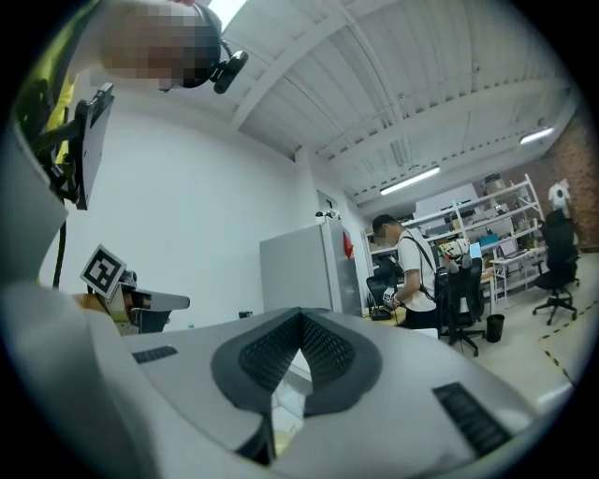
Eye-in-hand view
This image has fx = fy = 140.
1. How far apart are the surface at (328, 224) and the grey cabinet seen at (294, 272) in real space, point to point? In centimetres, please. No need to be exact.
34 centimetres.
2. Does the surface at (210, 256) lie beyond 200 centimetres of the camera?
No.
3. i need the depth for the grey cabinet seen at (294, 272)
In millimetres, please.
816 millimetres.
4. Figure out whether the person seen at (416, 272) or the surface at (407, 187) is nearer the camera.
The person seen at (416, 272).
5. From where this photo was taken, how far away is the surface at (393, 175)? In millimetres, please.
2671 millimetres.
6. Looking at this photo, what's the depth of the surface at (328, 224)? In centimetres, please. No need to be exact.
73 centimetres.
